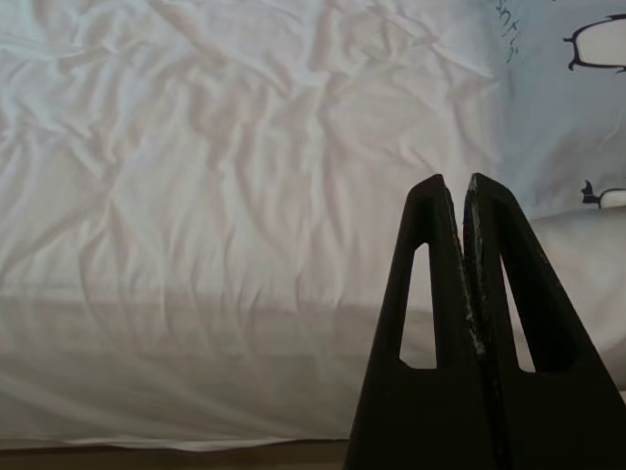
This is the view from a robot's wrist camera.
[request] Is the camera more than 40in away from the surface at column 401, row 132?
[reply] no
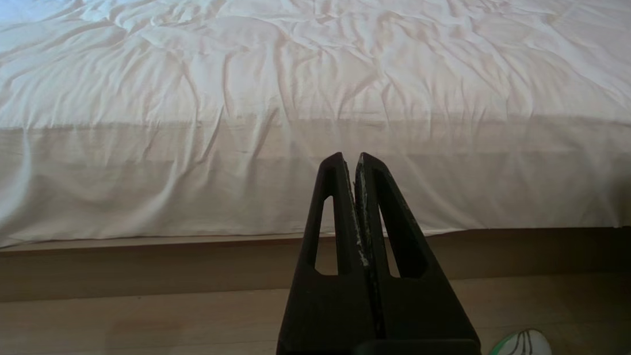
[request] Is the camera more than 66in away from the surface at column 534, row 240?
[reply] no
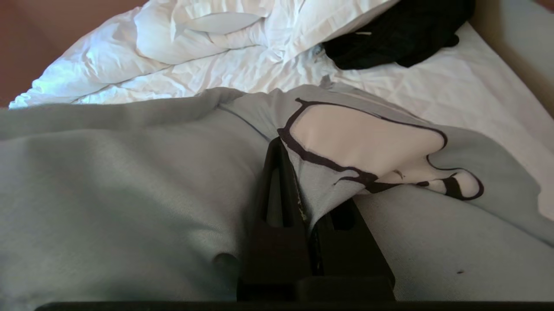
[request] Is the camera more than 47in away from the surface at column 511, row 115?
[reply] no
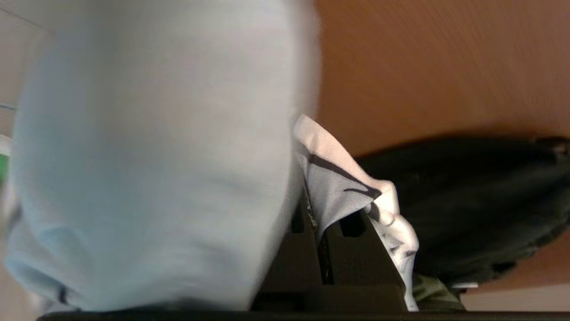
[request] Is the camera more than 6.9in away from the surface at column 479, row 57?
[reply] yes
